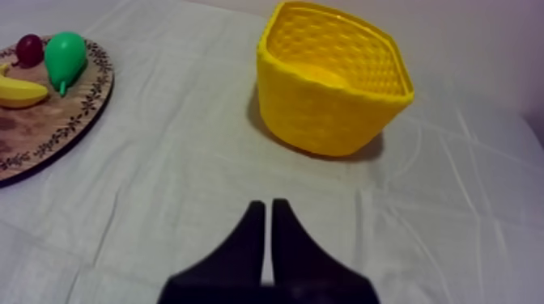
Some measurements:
[INFO] depth to the basket (cm): 28.3
[INFO] width (the basket) (cm): 15.4
[INFO] sensor-to-banana distance (cm): 28.8
[INFO] d(the round wooden board at (42,128), the banana at (21,92)) (cm): 6.4
